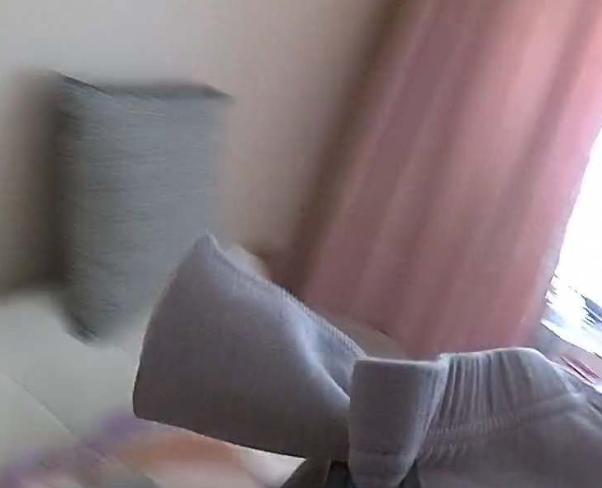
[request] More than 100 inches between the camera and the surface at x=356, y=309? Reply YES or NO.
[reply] NO.
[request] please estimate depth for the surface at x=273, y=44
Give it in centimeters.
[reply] Roughly 132.0 centimeters.
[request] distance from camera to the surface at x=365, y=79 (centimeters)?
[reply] About 174.9 centimeters.
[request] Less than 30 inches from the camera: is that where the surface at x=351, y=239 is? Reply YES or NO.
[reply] NO.
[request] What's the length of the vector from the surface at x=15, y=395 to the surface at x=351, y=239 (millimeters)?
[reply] That's roughly 1333 millimeters.
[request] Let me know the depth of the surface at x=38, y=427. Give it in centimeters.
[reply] I'd estimate 75.9 centimeters.
